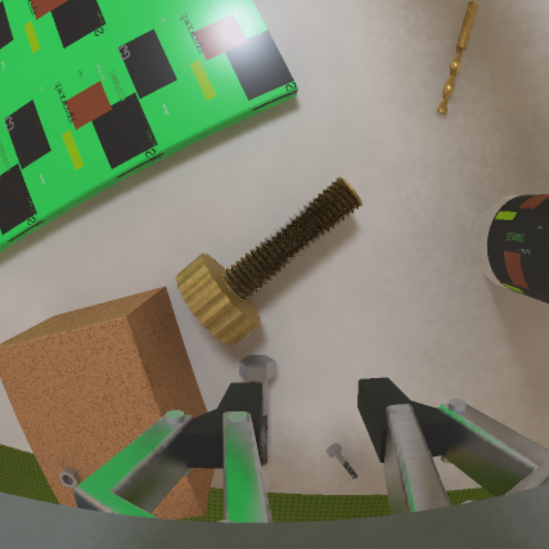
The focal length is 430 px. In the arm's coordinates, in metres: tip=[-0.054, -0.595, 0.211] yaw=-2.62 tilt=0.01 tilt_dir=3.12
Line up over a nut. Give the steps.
Nut: at (67, 478)
Spot straight below the gripper: (291, 305)
Gap right in the image ~ -0.118 m
Gap up in the image ~ -0.075 m
Image right, in the arm's axes = (cos(yaw), sin(yaw)) = (cos(-2.62), sin(-2.62)) = (-0.867, -0.498)
Image up, in the arm's axes = (-sin(yaw), cos(yaw)) = (0.498, -0.867)
Move = gap right * image right + gap up * image up = -0.118 * (-0.867, -0.498) + (-0.075) * (0.498, -0.867) = (0.065, 0.124) m
Goal = tip + move = (-0.054, -0.595) + (0.065, 0.124) = (0.011, -0.471) m
Distance to move = sqrt(0.065**2 + 0.124**2) = 0.140 m
Lined up before moving (within 0.02 m)? 0.140 >= 0.02, so no
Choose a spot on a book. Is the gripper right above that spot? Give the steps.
Book: at (91, 82)
Spot straight below the gripper: (291, 305)
Gap right in the image ~ -0.111 m
Gap up in the image ~ 0.133 m
Image right, in the arm's axes = (cos(yaw), sin(yaw)) = (cos(-2.62), sin(-2.62)) = (-0.867, -0.498)
Image up, in the arm's axes = (-sin(yaw), cos(yaw)) = (0.498, -0.867)
Move = gap right * image right + gap up * image up = -0.111 * (-0.867, -0.498) + 0.133 * (0.498, -0.867) = (0.162, -0.060) m
Goal = tip + move = (-0.054, -0.595) + (0.162, -0.060) = (0.108, -0.655) m
Distance to move = sqrt(0.162**2 + (-0.060)**2) = 0.173 m
Lined up (within 0.02 m)? 0.173 >= 0.02, so no
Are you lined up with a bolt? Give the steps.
Bolt: at (233, 287)
Spot straight below the gripper: (291, 305)
Gap right in the image ~ -0.030 m
Gap up in the image ~ 0.017 m
Image right, in the arm's axes = (cos(yaw), sin(yaw)) = (cos(-2.62), sin(-2.62)) = (-0.867, -0.498)
Image up, in the arm's axes = (-sin(yaw), cos(yaw)) = (0.498, -0.867)
Move = gap right * image right + gap up * image up = -0.030 * (-0.867, -0.498) + 0.017 * (0.498, -0.867) = (0.034, 0.000) m
Goal = tip + move = (-0.054, -0.595) + (0.034, 0.000) = (-0.020, -0.595) m
Distance to move = sqrt(0.034**2 + 0.000**2) = 0.034 m
Lined up (within 0.02 m)? 0.034 >= 0.02, so no
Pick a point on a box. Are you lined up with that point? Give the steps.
Box: at (103, 390)
Spot straight below the gripper: (291, 305)
Gap right in the image ~ -0.089 m
Gap up in the image ~ -0.022 m
Image right, in the arm's axes = (cos(yaw), sin(yaw)) = (cos(-2.62), sin(-2.62)) = (-0.867, -0.498)
Image up, in the arm's axes = (-sin(yaw), cos(yaw)) = (0.498, -0.867)
Move = gap right * image right + gap up * image up = -0.089 * (-0.867, -0.498) + (-0.022) * (0.498, -0.867) = (0.066, 0.063) m
Goal = tip + move = (-0.054, -0.595) + (0.066, 0.063) = (0.012, -0.532) m
Distance to move = sqrt(0.066**2 + 0.063**2) = 0.091 m
Lined up (within 0.02 m)? 0.091 >= 0.02, so no
